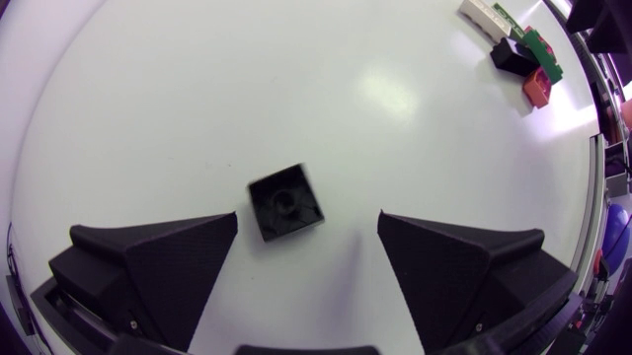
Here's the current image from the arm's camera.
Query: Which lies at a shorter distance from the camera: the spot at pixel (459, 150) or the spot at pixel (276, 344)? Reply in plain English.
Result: The spot at pixel (276, 344), by the look of it.
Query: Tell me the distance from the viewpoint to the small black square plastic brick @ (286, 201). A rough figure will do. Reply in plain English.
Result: Approximately 11 cm.
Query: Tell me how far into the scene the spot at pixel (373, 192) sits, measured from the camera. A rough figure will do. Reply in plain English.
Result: 13 cm, roughly.
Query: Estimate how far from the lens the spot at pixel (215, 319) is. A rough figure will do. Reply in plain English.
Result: About 12 cm.
